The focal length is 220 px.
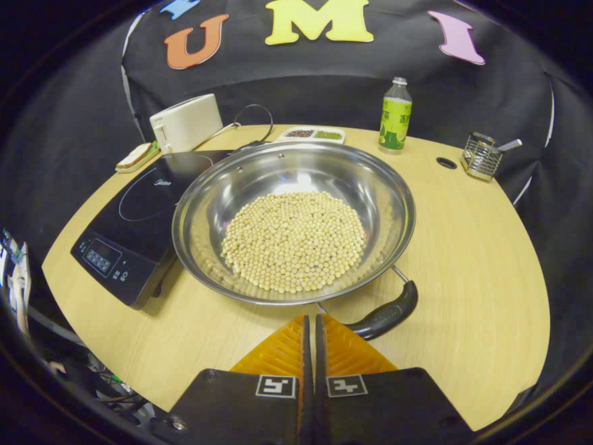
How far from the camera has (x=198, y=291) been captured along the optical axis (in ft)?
0.763

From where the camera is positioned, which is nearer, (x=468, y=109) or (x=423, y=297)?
(x=423, y=297)

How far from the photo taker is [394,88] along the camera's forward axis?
1.112 feet

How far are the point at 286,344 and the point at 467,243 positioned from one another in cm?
29.5

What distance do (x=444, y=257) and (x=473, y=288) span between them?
0.063 metres

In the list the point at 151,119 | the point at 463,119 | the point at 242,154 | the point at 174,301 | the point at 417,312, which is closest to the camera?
the point at 417,312

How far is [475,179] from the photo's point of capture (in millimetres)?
357

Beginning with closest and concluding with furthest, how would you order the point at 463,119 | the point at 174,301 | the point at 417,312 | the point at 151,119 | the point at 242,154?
the point at 417,312 < the point at 174,301 < the point at 242,154 < the point at 151,119 < the point at 463,119

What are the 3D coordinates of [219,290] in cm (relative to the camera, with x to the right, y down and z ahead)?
(-6.2, 6.0, 15.7)

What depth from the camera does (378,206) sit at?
0.824 feet

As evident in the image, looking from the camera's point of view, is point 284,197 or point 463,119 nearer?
point 284,197

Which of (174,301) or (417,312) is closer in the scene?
(417,312)

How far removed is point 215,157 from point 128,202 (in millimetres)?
192

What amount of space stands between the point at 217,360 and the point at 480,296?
1.036ft

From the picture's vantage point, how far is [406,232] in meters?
0.180

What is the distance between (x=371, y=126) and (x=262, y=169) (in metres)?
0.544

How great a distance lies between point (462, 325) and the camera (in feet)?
0.524

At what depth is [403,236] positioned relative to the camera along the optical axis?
183 millimetres

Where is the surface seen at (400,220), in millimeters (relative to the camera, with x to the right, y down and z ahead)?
(107, -3, 206)

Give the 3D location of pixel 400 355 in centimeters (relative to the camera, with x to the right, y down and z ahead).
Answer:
(10.0, 14.5, 15.4)

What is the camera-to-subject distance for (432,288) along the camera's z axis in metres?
0.203

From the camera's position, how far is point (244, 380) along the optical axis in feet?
0.202

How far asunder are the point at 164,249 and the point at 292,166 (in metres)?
0.222
